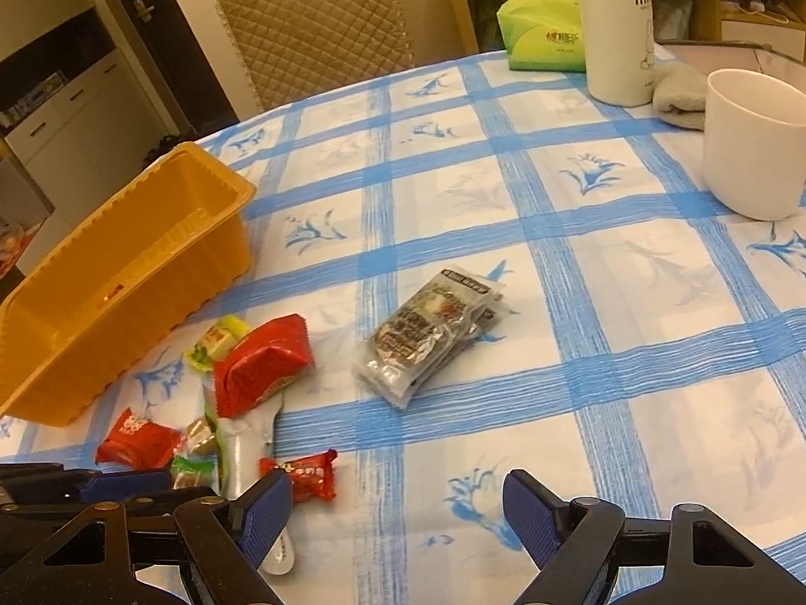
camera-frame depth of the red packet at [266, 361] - 9.9 inches
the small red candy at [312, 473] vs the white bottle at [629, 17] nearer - the small red candy
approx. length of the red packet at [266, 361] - 2.4 inches
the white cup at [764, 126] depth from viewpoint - 7.4 inches
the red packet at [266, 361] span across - 1.4 inches
